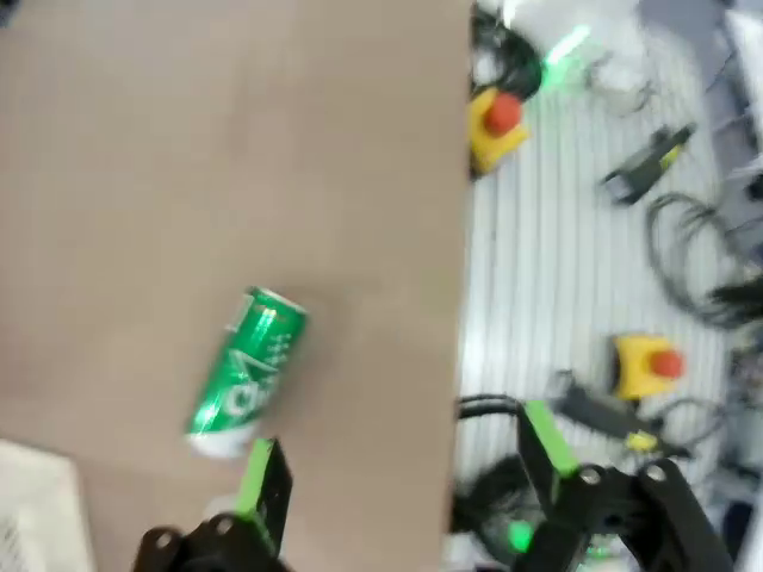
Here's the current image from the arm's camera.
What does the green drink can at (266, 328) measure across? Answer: roughly 1.9 in
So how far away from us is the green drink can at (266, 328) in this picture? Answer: roughly 11.9 in
